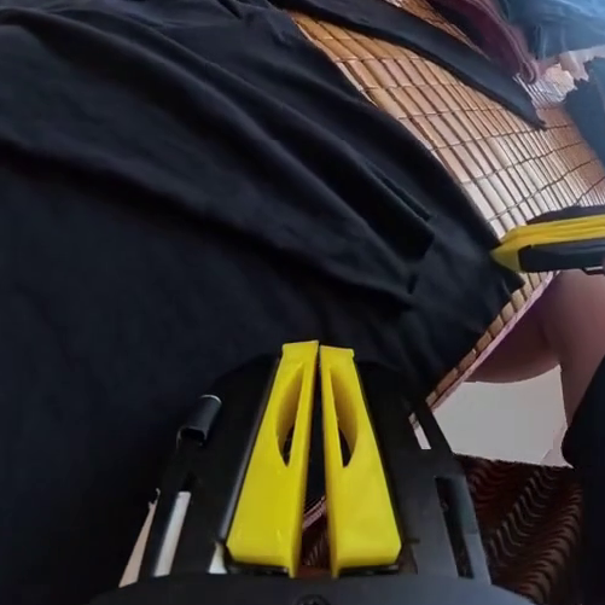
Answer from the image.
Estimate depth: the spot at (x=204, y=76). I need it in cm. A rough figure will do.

20 cm

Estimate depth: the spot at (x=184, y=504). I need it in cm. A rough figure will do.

6 cm

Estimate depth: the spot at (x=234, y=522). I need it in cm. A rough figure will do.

6 cm

